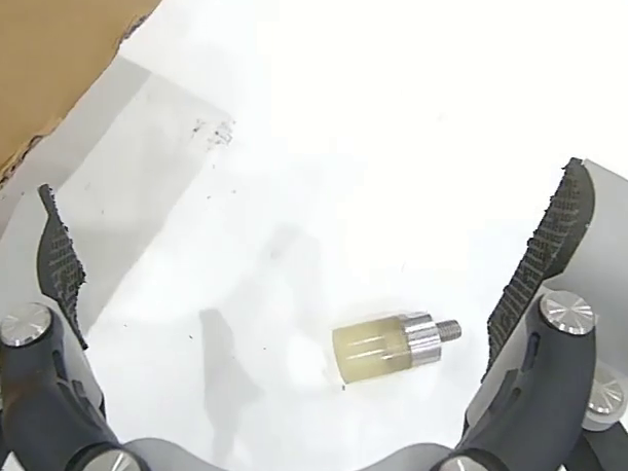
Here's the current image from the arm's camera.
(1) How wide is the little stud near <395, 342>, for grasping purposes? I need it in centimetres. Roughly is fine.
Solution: Approximately 3 cm.
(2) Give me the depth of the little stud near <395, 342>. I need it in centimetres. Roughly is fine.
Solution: Estimated at 25 cm.
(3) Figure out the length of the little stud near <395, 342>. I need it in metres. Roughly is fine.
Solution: That's around 0.07 m.
